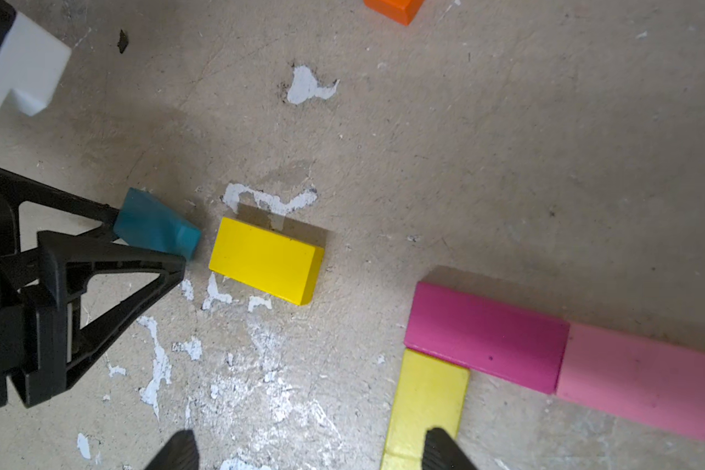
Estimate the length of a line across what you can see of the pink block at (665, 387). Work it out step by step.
True size ~ 2.9 cm
Endpoints: (656, 427), (676, 346)
Size in pixels = sqrt((676 - 656)**2 + (427 - 346)**2) = 83 px
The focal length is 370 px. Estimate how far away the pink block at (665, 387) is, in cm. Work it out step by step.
Distance = focal length * true size / size in pixels = 370 * 2.9 / 83 = 12.9 cm
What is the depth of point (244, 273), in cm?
20.4
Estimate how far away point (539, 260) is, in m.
0.17
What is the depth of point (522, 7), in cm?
17.4
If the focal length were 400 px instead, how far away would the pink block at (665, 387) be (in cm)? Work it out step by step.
Distance = focal length * true size / size in pixels = 400 * 2.9 / 83 = 14.0 cm
